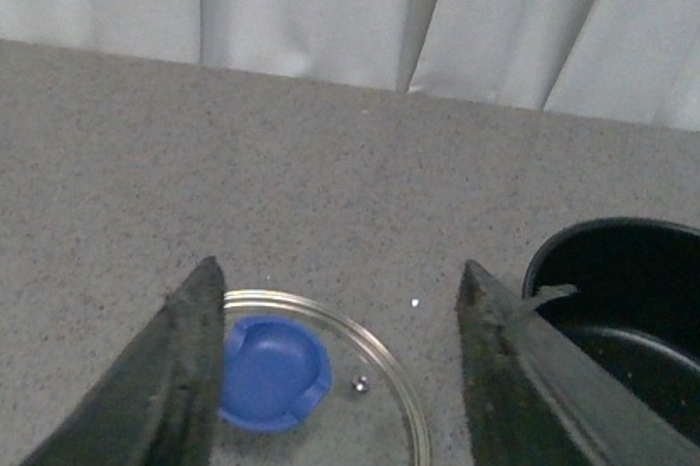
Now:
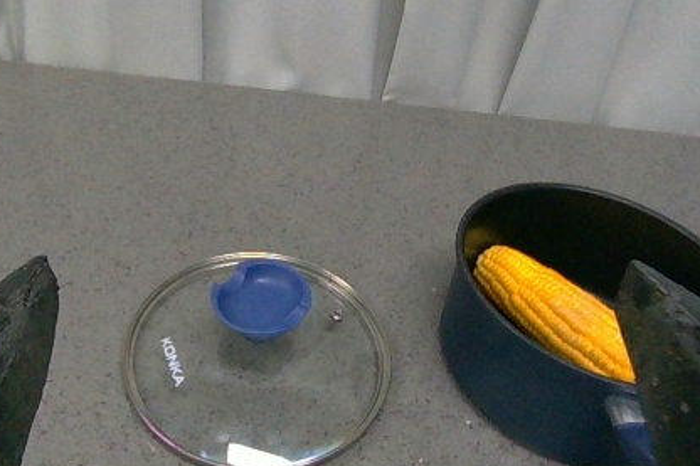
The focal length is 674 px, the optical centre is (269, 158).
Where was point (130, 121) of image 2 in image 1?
[112, 114]
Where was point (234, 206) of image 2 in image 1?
[234, 224]
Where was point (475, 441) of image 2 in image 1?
out of view
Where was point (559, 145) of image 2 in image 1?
[617, 151]
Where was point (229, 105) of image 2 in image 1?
[230, 94]
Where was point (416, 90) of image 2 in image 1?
[449, 80]
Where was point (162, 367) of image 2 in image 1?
hidden
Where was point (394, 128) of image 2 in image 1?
[424, 127]
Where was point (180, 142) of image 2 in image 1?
[171, 140]
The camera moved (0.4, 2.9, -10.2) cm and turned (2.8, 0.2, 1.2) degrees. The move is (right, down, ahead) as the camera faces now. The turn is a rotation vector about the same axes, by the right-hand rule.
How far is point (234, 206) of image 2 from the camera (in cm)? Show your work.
In image 1: (234, 224)
Lens distortion: small
With the camera's turn undone = (234, 224) rotated by (-2.8, -0.2, -1.2) degrees = (233, 258)
Disparity in y = 258 - 206 = 52 px
Pixels from centre = 258 - 158 = 100 px
Depth = (focal length · move down - pixels from centre · move ahead) / disparity = (674 · 2.9 - 100 · (-10.2)) / 52 = (1954.6 - (-1020)) / 52 = 2974.6 / 52 = 57.2 cm
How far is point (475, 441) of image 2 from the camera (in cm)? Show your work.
In image 1: out of view, so can't triangulate
Estimated depth ≈ 39.1 cm
